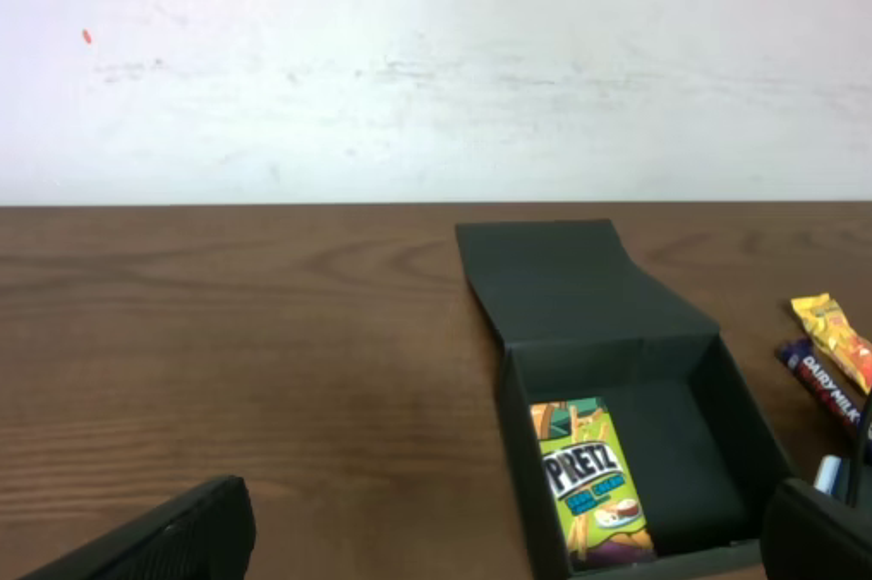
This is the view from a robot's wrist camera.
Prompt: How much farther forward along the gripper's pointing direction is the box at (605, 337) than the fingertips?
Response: 35.3 cm

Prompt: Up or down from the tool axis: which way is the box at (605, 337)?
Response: down

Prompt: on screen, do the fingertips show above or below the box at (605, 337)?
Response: below

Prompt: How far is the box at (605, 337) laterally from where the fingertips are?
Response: 8.8 cm right

